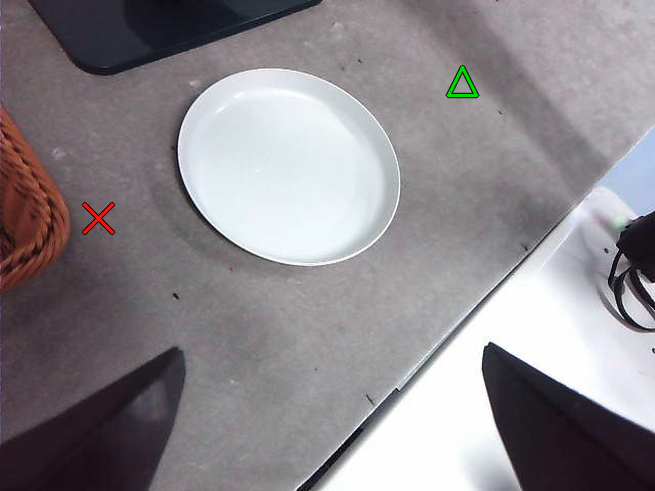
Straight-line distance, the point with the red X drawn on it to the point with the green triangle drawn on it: 0.390 meters.
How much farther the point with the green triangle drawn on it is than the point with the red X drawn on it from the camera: 0.183 meters.
